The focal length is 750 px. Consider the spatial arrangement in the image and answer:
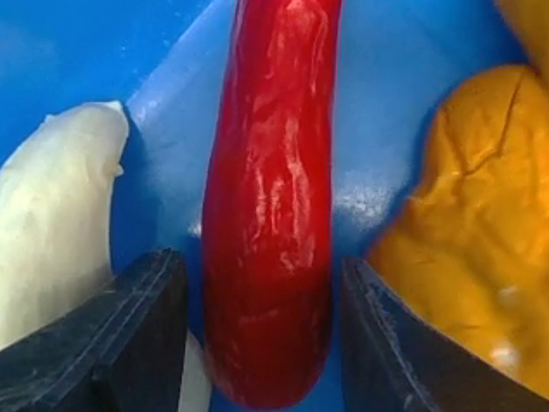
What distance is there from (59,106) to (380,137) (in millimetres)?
69

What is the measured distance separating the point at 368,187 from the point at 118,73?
2.35 inches

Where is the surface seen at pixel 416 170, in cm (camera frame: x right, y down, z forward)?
(3.1, -0.8, 16.6)

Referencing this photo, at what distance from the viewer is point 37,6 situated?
12.9 cm

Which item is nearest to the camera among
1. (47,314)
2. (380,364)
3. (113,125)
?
(380,364)

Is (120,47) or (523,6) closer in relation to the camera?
(523,6)

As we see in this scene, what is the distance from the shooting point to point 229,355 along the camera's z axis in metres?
0.136

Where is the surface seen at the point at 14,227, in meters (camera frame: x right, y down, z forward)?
(-0.044, 0.004, 0.128)

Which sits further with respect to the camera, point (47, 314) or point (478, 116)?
point (478, 116)

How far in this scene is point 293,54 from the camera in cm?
13.3

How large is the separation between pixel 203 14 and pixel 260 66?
0.122 ft

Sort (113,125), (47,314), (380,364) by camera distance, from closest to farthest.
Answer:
(380,364) < (47,314) < (113,125)

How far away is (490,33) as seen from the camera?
6.54 inches

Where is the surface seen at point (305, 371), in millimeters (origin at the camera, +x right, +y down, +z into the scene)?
(6, 30, 139)

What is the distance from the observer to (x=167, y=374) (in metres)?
0.132

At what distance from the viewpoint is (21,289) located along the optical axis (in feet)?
0.412

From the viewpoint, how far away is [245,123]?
133mm

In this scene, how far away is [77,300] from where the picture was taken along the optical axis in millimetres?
132

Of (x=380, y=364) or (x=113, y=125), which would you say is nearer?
(x=380, y=364)

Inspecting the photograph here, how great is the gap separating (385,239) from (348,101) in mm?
33

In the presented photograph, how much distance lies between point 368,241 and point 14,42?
8.3 cm

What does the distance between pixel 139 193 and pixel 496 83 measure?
7.9 centimetres

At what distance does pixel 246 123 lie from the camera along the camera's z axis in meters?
0.133
